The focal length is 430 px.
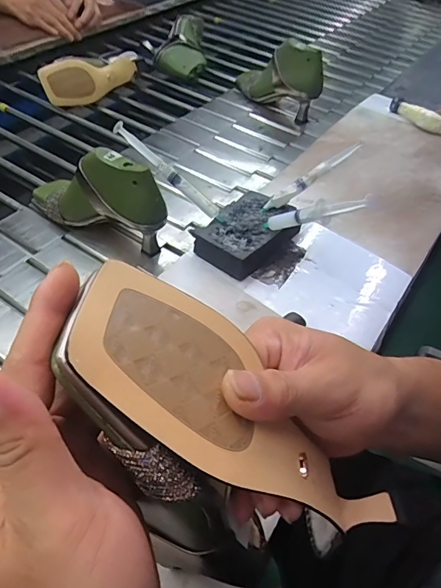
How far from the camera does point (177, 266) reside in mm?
533

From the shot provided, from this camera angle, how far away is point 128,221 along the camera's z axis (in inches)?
22.39

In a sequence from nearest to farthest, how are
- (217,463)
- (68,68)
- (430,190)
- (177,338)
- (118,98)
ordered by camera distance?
(217,463) → (177,338) → (430,190) → (68,68) → (118,98)

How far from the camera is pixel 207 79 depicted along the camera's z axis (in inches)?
41.15

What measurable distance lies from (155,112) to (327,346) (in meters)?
0.86

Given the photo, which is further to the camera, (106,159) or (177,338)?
(106,159)

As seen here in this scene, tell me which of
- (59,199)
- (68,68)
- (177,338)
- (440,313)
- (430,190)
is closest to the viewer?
(177,338)

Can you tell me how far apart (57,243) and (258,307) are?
1.063ft

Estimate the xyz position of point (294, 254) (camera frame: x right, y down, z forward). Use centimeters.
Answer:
(9.4, -4.9, 55.4)

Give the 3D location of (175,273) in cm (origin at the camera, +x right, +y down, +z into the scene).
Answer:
(-5.6, -2.3, 52.3)

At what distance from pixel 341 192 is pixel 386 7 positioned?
1364mm

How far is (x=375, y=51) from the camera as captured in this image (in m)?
1.24

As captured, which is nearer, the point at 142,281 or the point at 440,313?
the point at 142,281

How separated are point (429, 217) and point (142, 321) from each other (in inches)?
22.96

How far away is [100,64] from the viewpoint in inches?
36.22

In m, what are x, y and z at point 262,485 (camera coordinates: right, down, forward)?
(0.019, 0.085, 0.181)

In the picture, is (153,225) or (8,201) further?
(8,201)

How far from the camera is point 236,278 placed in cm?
51.6

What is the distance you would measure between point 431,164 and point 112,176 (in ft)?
1.74

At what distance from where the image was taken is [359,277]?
1.759 feet

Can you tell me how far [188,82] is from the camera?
102.9cm

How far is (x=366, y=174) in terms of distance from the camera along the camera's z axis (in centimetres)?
68.2
